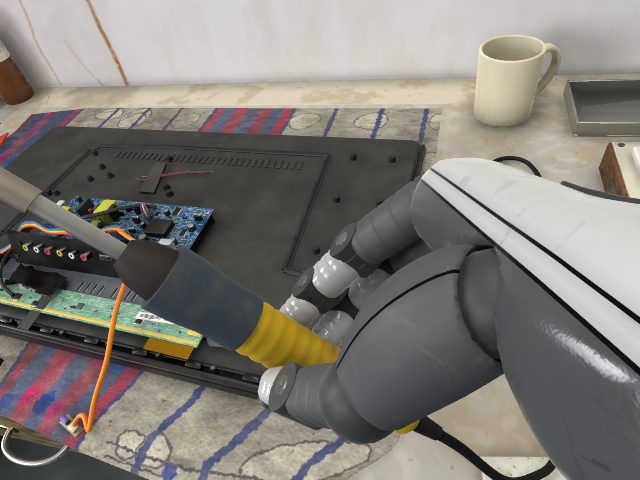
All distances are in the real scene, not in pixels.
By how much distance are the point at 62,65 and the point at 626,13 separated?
101.1 cm

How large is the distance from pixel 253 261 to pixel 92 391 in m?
0.196

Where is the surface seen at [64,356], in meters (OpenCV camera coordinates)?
(-0.265, 0.121, 0.445)

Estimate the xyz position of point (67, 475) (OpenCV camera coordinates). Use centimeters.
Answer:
(-66.0, 61.6, 112.3)

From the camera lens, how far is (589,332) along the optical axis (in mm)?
57

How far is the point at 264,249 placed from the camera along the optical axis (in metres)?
0.463

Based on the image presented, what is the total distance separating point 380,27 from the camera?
68.4cm

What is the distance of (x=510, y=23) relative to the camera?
63.4 cm

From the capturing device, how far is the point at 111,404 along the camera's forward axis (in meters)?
0.399

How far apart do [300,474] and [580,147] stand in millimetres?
503

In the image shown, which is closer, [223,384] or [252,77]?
[223,384]

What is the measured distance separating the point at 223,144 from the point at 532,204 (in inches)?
22.92

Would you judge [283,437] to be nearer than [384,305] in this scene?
No

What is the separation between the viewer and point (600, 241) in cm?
6.5

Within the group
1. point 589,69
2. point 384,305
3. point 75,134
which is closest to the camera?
point 384,305

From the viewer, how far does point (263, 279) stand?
1.423ft

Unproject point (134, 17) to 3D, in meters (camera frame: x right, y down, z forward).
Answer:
(-0.336, -0.403, 0.778)

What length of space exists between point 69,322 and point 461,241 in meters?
0.454

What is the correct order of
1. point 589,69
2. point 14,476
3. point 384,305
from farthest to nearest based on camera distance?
point 14,476, point 589,69, point 384,305

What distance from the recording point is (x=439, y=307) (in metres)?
0.083

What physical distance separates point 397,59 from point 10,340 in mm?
669

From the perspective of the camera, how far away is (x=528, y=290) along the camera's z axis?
0.223 feet
